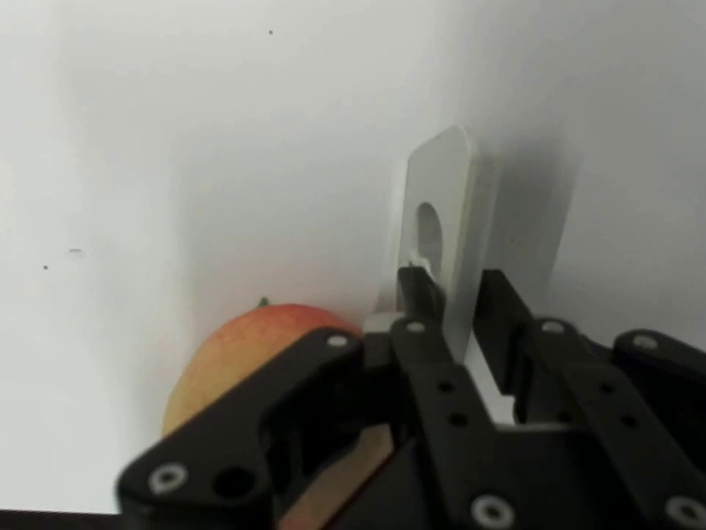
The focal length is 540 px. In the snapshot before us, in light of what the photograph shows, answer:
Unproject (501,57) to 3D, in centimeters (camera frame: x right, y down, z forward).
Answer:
(4.2, -5.9, 15.3)

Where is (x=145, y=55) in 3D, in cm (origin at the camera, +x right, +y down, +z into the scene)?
(-6.0, -6.0, 15.6)

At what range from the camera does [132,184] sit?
0.174 metres

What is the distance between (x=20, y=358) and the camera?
0.209 meters

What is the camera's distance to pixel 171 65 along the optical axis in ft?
0.515

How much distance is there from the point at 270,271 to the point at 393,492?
4.59 inches

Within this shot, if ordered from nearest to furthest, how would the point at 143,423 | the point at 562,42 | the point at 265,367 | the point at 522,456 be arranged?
the point at 522,456
the point at 265,367
the point at 562,42
the point at 143,423

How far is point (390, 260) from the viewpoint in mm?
184

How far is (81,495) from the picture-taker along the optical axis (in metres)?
0.245

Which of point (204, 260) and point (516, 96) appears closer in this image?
point (516, 96)

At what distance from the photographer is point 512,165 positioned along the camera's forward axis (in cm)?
16.8

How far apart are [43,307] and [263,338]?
89 mm

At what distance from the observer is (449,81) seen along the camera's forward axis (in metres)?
0.157

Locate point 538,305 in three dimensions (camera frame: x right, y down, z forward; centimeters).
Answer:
(6.6, 1.4, 19.1)

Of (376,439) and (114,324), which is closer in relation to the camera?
(376,439)

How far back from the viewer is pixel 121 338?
0.203 m

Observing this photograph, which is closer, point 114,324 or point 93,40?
point 93,40

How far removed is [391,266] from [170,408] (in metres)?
0.087

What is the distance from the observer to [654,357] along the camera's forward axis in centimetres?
11.4

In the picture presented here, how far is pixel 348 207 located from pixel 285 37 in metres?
0.054

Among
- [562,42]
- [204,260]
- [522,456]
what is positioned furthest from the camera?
[204,260]

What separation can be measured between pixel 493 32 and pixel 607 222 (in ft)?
0.236

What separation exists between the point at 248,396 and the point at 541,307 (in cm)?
12.5
